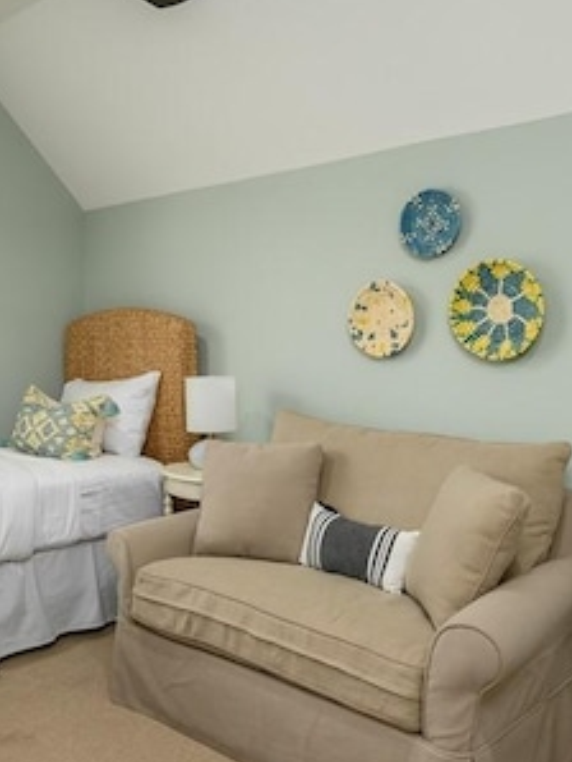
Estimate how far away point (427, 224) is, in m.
3.03
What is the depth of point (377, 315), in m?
3.19
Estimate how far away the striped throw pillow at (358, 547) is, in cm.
253.1
